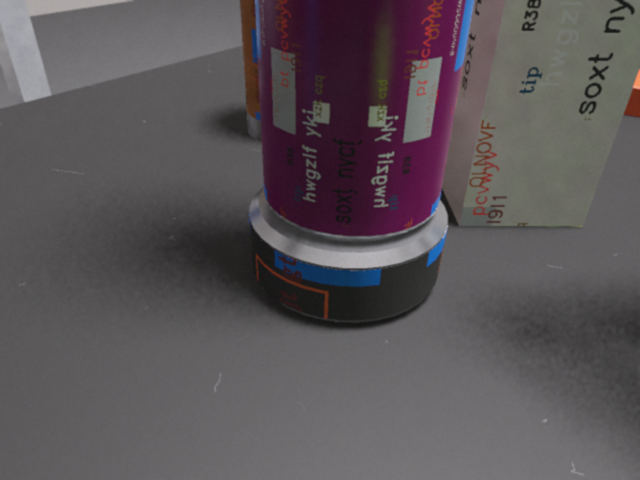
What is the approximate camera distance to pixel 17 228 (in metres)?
0.26

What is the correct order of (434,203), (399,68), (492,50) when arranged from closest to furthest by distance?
1. (399,68)
2. (434,203)
3. (492,50)

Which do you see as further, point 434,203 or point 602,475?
point 434,203

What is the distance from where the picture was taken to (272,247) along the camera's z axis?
20.2cm

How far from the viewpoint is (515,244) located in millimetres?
261

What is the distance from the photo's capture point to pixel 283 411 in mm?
176

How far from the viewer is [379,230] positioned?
0.19 meters

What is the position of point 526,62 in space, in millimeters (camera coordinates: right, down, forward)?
(89, -77, 225)

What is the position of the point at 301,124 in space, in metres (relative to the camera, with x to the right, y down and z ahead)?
(-0.006, -0.038, 0.174)

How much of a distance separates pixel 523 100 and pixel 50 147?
0.29 meters

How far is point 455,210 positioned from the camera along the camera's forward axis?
0.916 ft

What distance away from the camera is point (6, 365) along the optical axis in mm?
190

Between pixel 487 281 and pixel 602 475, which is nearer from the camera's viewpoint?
pixel 602 475

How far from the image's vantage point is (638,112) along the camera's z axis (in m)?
0.41

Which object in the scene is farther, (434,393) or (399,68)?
(434,393)

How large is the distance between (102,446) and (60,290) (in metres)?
0.09

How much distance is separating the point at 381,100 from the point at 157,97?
0.31m

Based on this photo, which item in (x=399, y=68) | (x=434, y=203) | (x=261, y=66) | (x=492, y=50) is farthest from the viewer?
(x=492, y=50)

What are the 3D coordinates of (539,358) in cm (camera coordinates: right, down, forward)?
(8.3, 4.5, 19.8)

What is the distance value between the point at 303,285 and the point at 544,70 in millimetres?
141

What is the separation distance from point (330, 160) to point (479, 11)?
124mm

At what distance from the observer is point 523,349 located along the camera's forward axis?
202 mm

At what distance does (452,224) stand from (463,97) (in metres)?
0.07
